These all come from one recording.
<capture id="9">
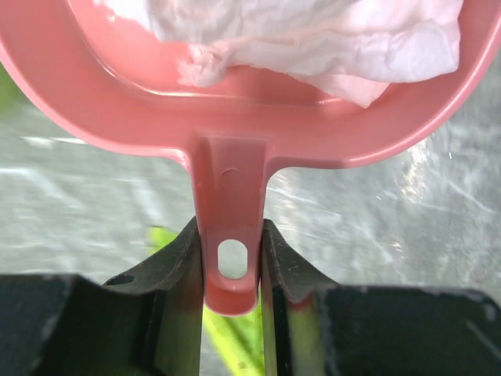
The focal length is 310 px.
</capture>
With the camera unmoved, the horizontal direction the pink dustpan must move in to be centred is right.
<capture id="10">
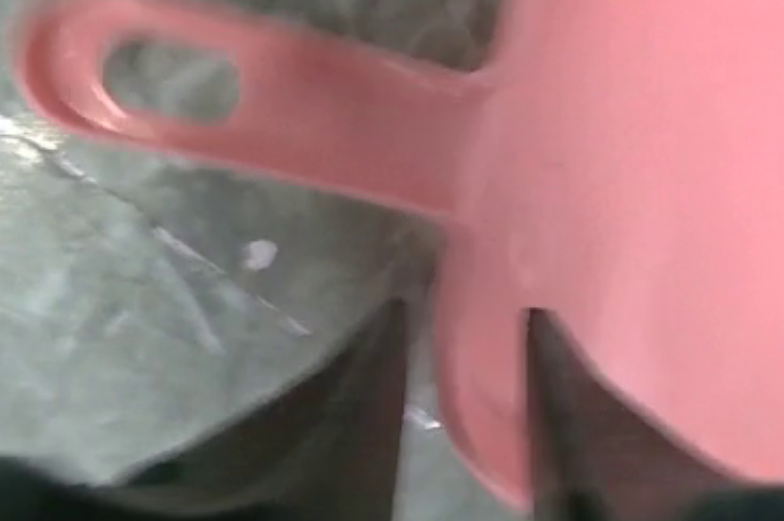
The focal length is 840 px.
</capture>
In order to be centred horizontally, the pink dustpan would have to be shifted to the left.
